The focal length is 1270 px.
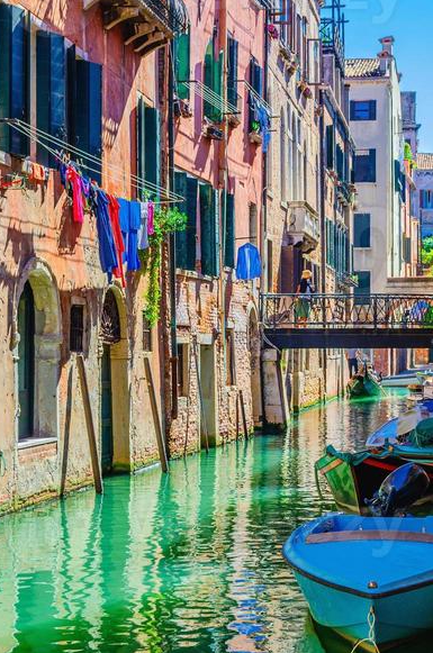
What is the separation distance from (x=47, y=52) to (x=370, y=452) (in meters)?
5.88

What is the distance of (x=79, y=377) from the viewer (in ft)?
50.3

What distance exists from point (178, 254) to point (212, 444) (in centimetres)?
407

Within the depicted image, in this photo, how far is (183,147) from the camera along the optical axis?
20.5 meters

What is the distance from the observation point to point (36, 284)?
47.1 ft

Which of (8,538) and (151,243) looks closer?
(8,538)

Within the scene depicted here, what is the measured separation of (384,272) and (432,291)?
6533 millimetres

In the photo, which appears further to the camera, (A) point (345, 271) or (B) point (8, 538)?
(A) point (345, 271)

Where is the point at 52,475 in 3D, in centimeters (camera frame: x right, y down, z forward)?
(-184, 167, 1441)

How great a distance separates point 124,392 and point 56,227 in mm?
3427

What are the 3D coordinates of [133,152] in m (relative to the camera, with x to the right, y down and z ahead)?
(-1.16, -2.43, 17.70)

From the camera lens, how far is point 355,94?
56086 mm

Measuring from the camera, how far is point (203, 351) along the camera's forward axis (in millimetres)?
22185

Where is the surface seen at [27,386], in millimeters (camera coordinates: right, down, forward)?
(-2104, 661, 14310)

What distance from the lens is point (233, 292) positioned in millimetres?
23982

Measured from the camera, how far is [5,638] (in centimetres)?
825

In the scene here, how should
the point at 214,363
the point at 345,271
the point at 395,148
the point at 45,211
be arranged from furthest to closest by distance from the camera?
the point at 395,148 → the point at 345,271 → the point at 214,363 → the point at 45,211

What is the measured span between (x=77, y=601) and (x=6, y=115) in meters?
5.36

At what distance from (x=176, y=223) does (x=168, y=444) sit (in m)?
3.39

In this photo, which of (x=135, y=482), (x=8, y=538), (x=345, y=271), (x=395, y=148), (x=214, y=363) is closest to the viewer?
(x=8, y=538)

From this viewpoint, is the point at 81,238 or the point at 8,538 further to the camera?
the point at 81,238

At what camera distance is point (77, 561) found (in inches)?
433

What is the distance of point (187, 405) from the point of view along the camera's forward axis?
20.6 meters
